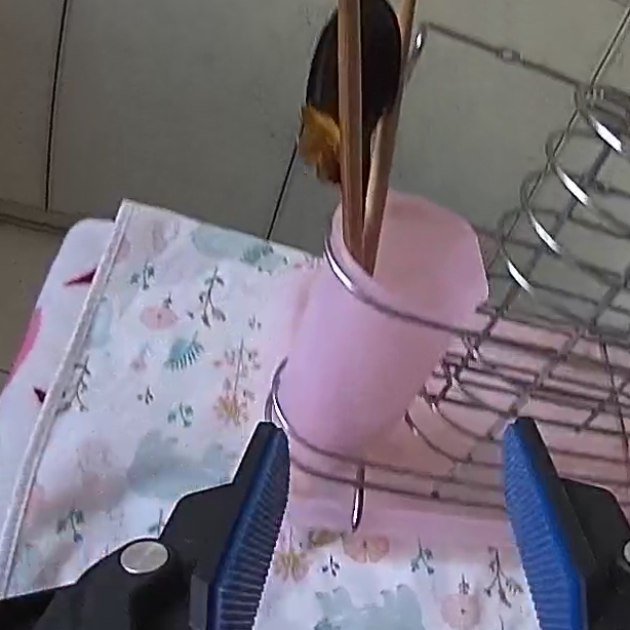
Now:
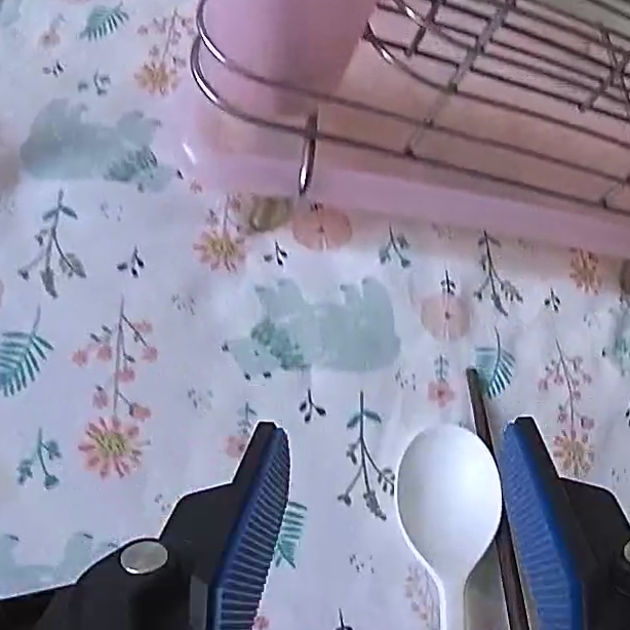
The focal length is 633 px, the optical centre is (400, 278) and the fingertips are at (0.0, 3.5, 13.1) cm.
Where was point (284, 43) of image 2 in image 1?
[342, 431]
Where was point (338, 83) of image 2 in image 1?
[382, 449]
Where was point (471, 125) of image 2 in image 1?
[483, 477]
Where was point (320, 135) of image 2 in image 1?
[367, 485]
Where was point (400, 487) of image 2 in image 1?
out of view
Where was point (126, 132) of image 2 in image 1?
[210, 464]
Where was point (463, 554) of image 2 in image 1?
out of view
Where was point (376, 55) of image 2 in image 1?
[410, 430]
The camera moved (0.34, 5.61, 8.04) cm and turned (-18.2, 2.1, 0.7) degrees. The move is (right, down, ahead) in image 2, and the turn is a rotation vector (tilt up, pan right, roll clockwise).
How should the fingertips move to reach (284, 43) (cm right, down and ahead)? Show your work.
Same point in image 1: (342, 431)
Lens distortion: too large to triangulate
Depth by eye ≈ 19.3 cm
Right of the camera ≈ -3.7 cm
Down from the camera ≈ -7.6 cm
Offset = (right, down, depth) - fingertips = (-3.7, -7.6, 19.3) - (0.0, 3.5, 13.1) = (-3.7, -11.1, 6.2) cm
Is that point where the fingertips would close? no
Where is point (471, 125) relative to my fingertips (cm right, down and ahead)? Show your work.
Same point in image 1: (483, 477)
Lens distortion: too large to triangulate
Depth by eye ≈ 26.3 cm
Right of the camera ≈ 3.0 cm
Down from the camera ≈ -6.5 cm
Offset = (right, down, depth) - fingertips = (3.0, -6.5, 26.3) - (0.0, 3.5, 13.1) = (3.0, -10.0, 13.2) cm
Is that point where the fingertips would close? no
